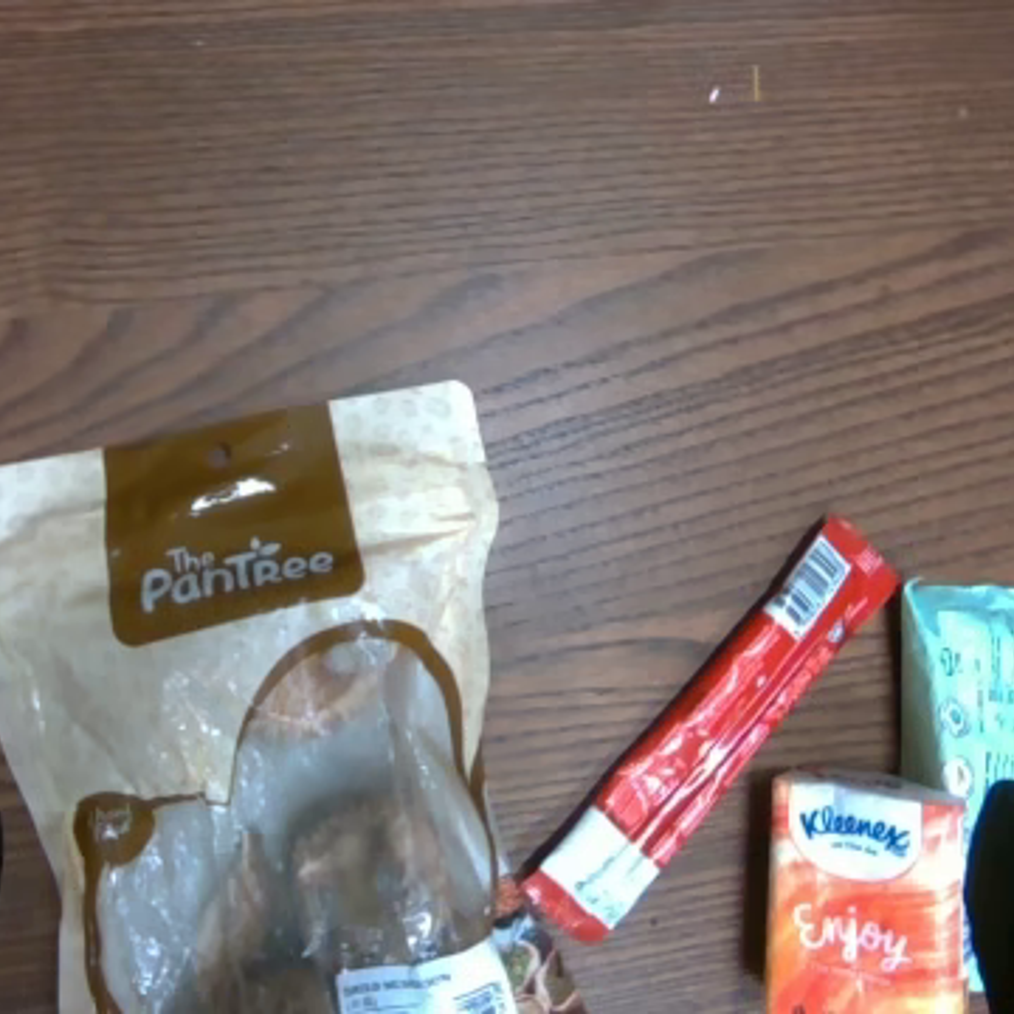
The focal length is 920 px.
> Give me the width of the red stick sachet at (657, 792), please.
1.2 inches
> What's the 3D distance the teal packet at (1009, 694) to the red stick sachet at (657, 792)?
4.7 inches
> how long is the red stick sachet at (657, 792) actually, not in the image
6.2 inches
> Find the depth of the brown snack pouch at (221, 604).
10.0 inches
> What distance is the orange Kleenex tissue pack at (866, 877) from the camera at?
10.5 inches
